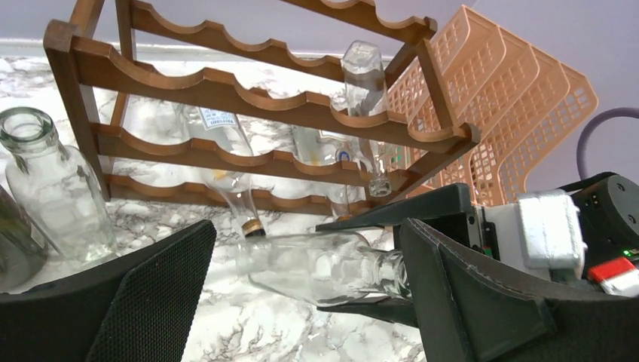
Is the held bottle at [316, 263] more in the foreground than the point at [363, 72]? Yes or no? Answer: yes
What's the camera depth reading for the point at [350, 156] in inches? Answer: 21.6 in
How long would a straight line from the point at [236, 156] to the held bottle at [316, 263] be in inches? Answer: 8.3 in
Please tell me the depth of the point at [236, 156] as seen from the camera. Answer in inches. Answer: 15.8 in
Distance between the point at [371, 306] and the point at [134, 111] please
Answer in inches. Answer: 18.9 in
Compared with the point at [371, 306], is the point at [88, 289] farther from the camera? Yes or no? Answer: no
